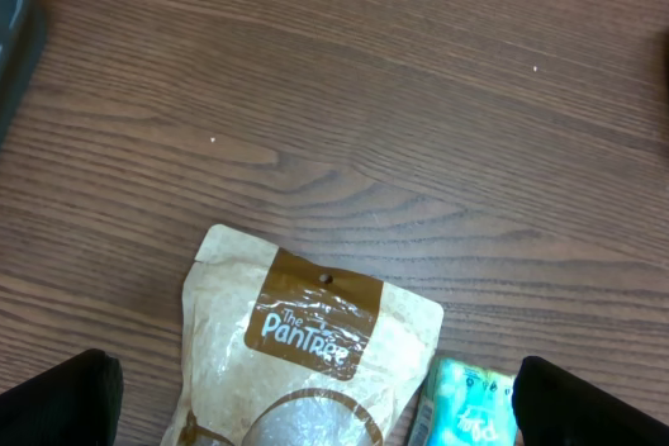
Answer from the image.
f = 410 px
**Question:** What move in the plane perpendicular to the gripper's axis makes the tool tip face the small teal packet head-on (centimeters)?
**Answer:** 8.6 cm right, then 12.8 cm down

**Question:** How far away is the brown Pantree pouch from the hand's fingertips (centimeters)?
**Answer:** roughly 13.7 cm

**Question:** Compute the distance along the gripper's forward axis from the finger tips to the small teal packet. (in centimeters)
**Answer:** roughly 8.7 cm

